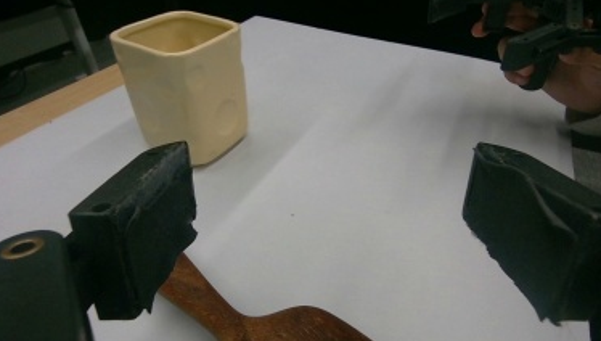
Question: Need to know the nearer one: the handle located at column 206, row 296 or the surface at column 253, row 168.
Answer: Looks like the handle located at column 206, row 296.

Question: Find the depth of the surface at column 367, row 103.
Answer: Somewhere near 16.3 inches.

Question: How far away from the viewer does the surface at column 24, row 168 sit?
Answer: The surface at column 24, row 168 sits about 12.7 inches away.

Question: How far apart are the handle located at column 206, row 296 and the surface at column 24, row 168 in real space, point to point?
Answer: Roughly 9.7 inches.

